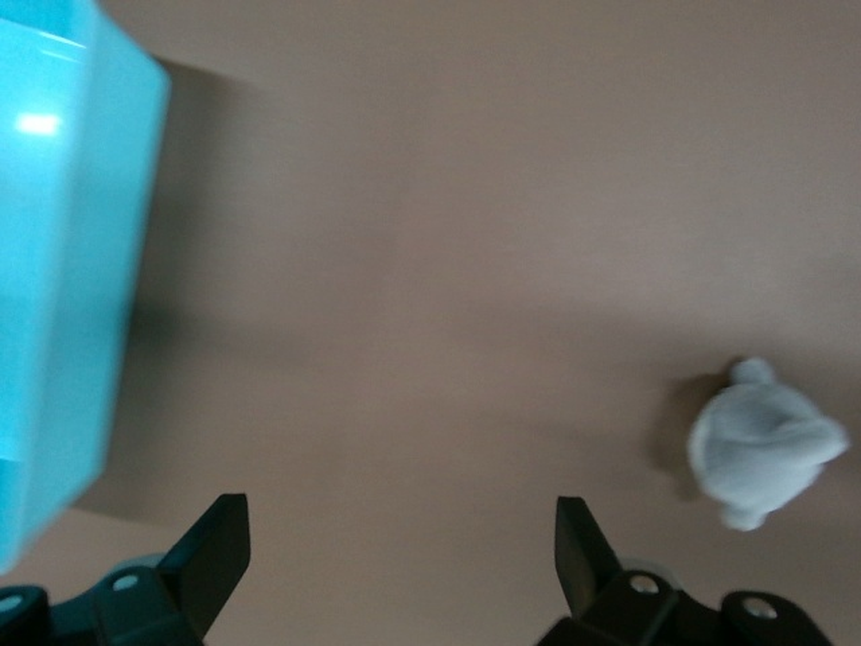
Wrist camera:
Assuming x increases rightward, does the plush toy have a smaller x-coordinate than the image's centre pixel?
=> no
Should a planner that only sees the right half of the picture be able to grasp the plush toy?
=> yes
